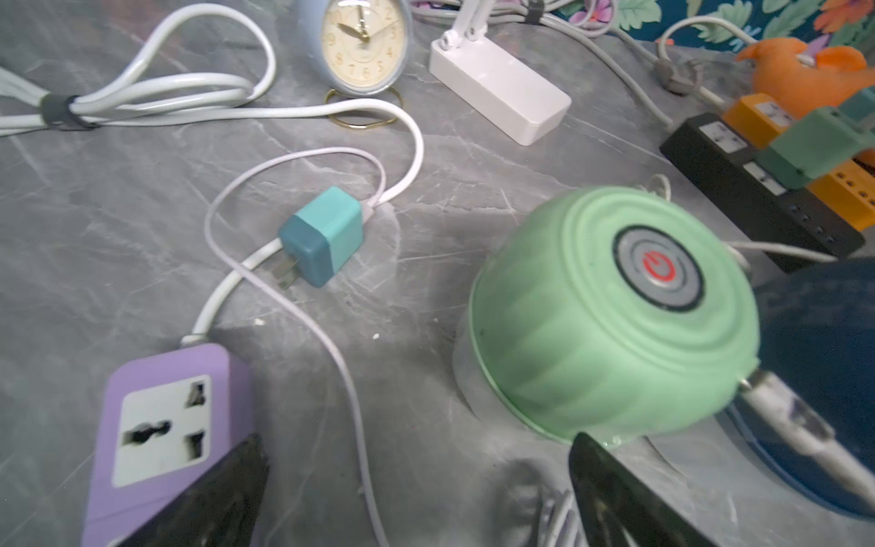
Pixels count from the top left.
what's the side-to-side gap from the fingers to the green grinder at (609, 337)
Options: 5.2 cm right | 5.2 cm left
5.2 cm right
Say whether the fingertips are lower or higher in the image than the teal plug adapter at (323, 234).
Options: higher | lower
lower
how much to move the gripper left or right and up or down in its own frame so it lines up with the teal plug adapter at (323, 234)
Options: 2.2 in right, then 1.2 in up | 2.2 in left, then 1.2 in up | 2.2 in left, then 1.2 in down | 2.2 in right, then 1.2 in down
2.2 in left, then 1.2 in up
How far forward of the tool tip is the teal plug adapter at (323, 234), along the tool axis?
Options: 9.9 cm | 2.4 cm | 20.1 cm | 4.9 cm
9.9 cm
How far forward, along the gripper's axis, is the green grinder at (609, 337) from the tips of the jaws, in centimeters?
0.7 cm.
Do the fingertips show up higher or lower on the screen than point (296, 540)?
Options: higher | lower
higher
